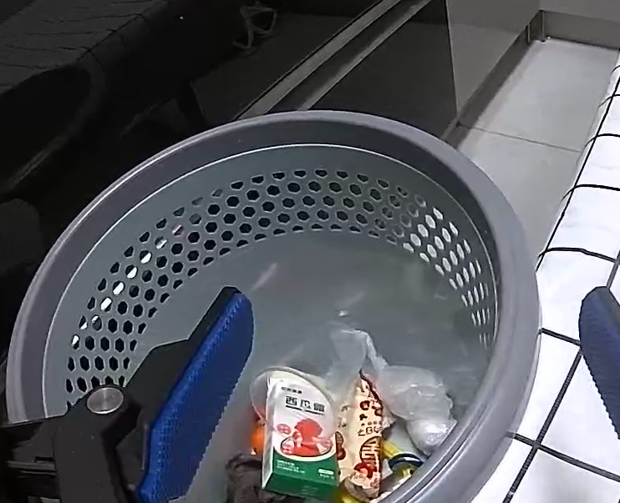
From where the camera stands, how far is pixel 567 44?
3.535 feet

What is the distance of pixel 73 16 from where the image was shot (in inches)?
12.04

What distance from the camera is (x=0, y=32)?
0.884ft

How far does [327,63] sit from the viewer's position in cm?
53.8

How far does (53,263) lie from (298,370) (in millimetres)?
241

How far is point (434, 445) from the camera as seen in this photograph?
377 mm

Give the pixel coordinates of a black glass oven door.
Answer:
(79, 22)

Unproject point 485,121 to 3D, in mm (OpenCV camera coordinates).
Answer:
(351, -261, 970)

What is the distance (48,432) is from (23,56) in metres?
0.299

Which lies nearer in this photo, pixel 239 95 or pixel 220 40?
pixel 220 40

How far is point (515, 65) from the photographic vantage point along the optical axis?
1057 mm

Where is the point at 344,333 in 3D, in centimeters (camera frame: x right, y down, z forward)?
(2.8, 6.9, 42.9)

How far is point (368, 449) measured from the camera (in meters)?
0.379

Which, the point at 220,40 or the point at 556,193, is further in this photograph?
the point at 556,193

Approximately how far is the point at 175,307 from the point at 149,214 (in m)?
0.073

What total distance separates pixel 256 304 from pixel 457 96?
0.614m

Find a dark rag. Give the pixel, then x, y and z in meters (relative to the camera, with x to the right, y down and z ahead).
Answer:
(255, 495), at (-0.049, 0.188, 0.365)

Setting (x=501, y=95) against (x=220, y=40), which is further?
(x=501, y=95)

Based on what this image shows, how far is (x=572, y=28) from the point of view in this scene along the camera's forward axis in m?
1.042
